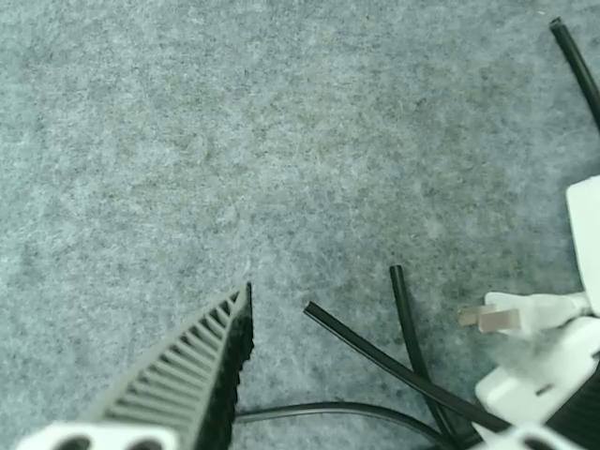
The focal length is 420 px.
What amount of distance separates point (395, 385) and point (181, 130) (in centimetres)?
13.2

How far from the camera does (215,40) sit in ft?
0.608

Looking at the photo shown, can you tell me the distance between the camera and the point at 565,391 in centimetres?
13.4

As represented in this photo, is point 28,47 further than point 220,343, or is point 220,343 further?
point 28,47

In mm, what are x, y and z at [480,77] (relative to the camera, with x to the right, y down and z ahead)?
(75, -61, 174)

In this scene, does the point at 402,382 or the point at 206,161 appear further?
the point at 206,161

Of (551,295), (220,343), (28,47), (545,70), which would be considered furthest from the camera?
(28,47)

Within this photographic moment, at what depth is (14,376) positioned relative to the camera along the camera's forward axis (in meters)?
0.166

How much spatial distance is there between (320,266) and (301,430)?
0.060 m

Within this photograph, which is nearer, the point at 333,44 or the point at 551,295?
the point at 551,295

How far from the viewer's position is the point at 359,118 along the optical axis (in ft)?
0.572

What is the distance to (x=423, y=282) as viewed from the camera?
0.161 meters

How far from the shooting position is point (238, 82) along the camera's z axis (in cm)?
18.1

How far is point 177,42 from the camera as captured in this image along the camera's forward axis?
0.611ft

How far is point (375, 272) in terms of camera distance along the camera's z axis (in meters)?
0.163

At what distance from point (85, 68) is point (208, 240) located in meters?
0.097

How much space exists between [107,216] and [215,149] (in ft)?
0.170

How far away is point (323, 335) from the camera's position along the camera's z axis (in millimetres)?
160

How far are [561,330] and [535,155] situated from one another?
0.068 meters

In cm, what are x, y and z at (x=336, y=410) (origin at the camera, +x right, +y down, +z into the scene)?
(1.4, 6.6, 15.2)

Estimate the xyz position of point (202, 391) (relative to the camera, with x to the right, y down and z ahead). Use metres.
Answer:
(-0.018, 0.032, 0.082)

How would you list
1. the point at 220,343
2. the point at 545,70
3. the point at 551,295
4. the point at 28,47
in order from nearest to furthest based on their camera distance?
the point at 220,343, the point at 551,295, the point at 545,70, the point at 28,47

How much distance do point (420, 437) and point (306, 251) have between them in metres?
0.078
